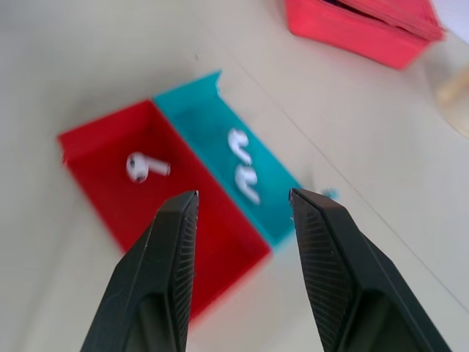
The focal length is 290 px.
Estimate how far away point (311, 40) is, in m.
0.435
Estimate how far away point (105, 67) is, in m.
0.294
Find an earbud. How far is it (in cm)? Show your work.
Pixel: (141, 164)
Opposite edges: (142, 181), (151, 158)
Span in the image = √((151 - 142)² + (181 - 158)²) = 25 px
Actual span ≈ 2.1 cm
Depth = focal length × actual span / span in the image = 290 × 2.1 / 25 = 24.4 cm
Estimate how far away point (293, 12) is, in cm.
39.4
